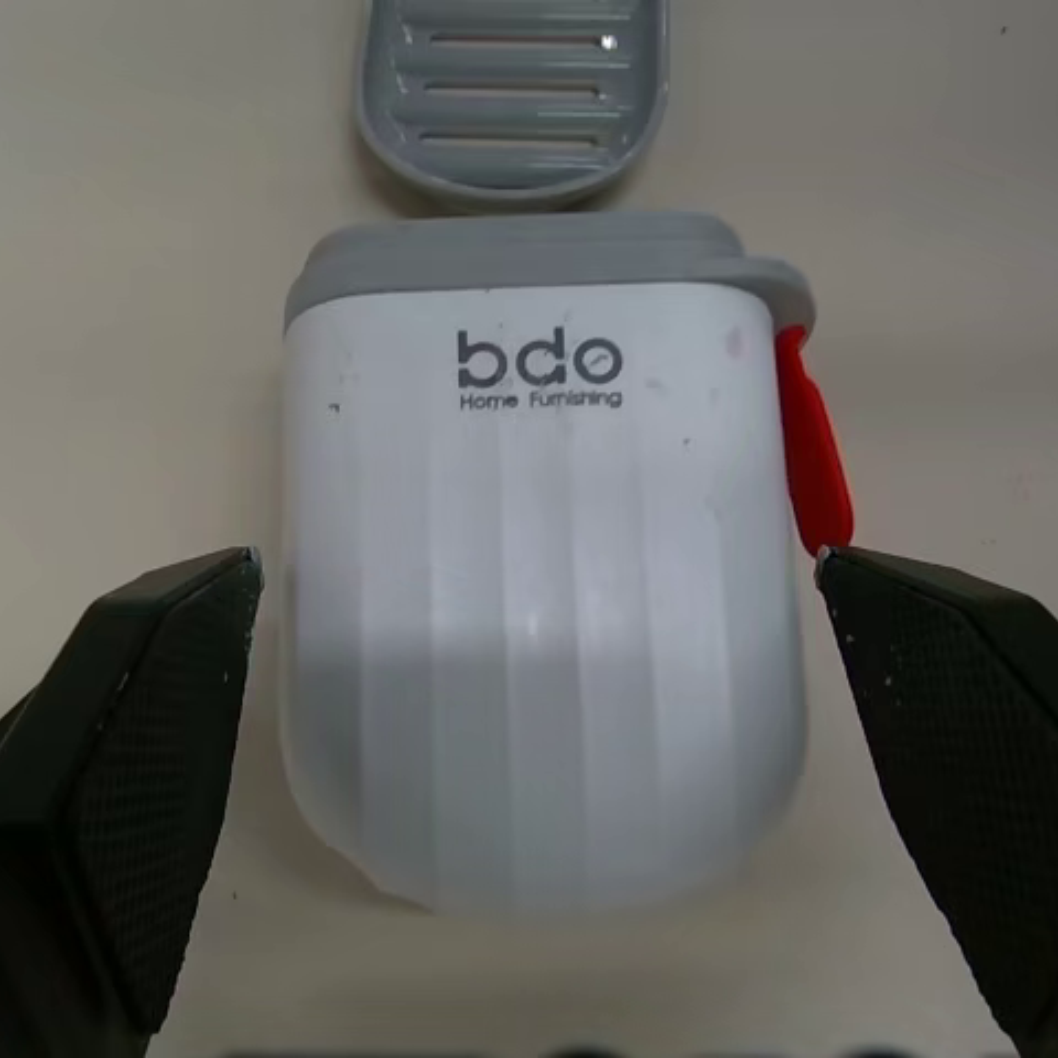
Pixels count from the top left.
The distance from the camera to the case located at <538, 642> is 9 centimetres.
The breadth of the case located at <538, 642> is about 6 centimetres.
